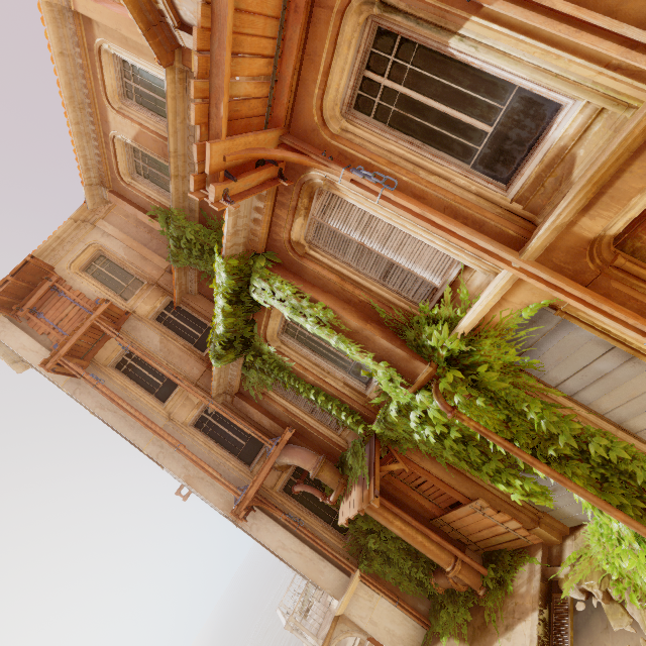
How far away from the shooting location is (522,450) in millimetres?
5445

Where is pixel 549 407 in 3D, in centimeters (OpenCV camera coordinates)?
(375, 140, 535)

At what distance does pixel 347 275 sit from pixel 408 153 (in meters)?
2.28

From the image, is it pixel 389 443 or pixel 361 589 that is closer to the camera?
pixel 389 443

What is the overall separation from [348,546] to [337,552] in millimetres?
500

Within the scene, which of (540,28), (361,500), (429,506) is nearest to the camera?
(540,28)

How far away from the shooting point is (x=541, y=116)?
12.9 ft

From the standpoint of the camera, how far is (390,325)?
6148 mm

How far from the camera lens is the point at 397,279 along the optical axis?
5.89 meters

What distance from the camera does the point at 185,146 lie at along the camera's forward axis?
8852mm

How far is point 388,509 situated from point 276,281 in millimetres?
6799

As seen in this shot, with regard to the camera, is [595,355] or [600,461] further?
[600,461]

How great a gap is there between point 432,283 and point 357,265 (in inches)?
56.9

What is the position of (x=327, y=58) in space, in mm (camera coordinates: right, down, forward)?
(60, -3493, 4258)

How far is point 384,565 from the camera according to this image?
9.64m

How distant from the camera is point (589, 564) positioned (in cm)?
603

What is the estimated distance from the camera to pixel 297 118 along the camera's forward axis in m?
4.87

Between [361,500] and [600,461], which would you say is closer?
[600,461]

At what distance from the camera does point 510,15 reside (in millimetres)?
3240

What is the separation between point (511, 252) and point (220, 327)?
5.97 m

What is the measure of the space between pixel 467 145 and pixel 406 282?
233 cm

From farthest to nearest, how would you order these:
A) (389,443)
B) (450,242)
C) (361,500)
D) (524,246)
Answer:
(389,443) → (361,500) → (450,242) → (524,246)

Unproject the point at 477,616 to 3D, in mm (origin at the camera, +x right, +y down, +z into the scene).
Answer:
(3770, 7135, 7859)
